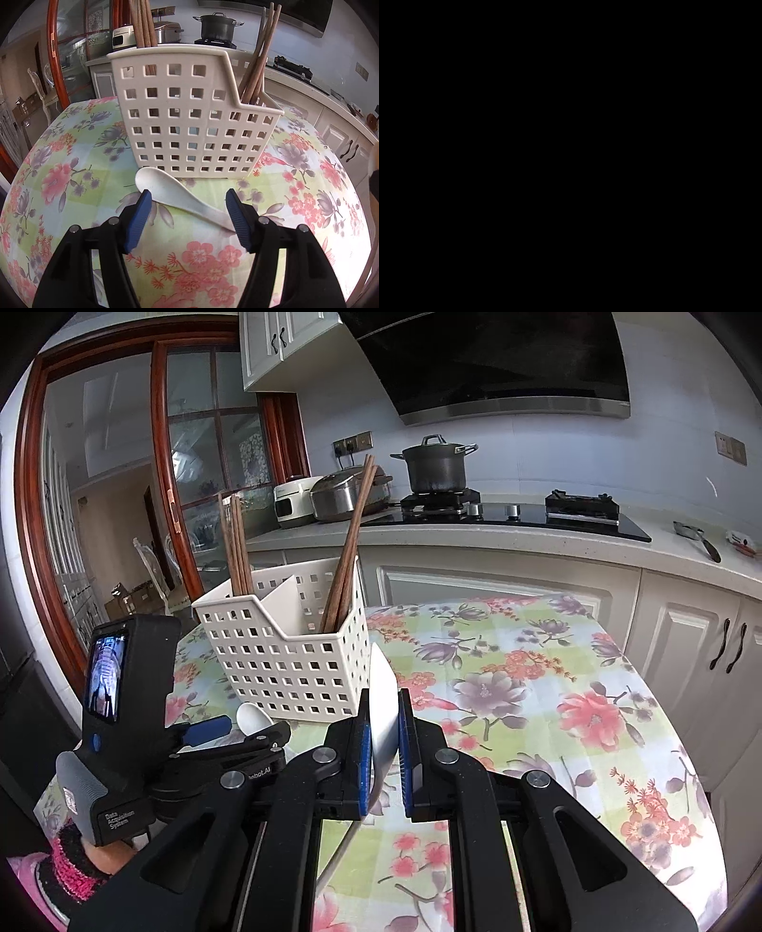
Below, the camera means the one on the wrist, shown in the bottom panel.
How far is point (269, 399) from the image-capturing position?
1.242 meters

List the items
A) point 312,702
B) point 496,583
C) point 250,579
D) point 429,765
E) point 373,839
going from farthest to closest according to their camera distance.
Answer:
1. point 496,583
2. point 250,579
3. point 312,702
4. point 373,839
5. point 429,765

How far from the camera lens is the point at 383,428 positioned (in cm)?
114.5

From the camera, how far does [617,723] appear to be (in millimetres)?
206

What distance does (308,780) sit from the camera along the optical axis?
68mm

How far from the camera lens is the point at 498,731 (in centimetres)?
24.2

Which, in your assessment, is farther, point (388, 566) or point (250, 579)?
point (388, 566)

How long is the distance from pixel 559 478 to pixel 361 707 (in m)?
1.146

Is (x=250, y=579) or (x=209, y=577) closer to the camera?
(x=250, y=579)

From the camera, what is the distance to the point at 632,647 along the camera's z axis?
1.559 feet

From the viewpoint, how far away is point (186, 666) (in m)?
0.438

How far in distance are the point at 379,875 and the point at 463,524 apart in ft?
2.246

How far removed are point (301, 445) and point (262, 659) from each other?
164.4cm

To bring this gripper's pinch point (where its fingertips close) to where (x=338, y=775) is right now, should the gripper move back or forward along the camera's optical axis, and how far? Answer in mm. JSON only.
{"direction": "back", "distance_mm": 55}

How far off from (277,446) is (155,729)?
5.814 ft

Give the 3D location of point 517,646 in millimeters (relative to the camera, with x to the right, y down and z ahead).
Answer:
(175, 24, 356)

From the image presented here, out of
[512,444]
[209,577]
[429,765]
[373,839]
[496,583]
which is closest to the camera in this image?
[429,765]

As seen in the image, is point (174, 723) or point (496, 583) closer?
point (174, 723)

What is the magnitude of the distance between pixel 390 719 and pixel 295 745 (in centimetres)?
20.1

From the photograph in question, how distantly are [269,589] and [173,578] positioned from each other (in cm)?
452.9

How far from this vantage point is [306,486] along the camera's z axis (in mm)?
1196

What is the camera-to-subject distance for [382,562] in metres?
0.802

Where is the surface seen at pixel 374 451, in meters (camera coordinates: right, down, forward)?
(-0.036, -0.841, 1.231)

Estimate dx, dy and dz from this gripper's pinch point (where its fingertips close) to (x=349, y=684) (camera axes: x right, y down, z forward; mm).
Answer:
(-30, 13, 118)

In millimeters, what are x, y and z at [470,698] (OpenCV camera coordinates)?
(90, 73, 290)

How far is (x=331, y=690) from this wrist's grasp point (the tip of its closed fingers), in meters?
0.136

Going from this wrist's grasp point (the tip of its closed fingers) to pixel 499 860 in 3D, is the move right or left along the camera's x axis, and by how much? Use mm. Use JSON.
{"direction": "right", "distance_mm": 22}
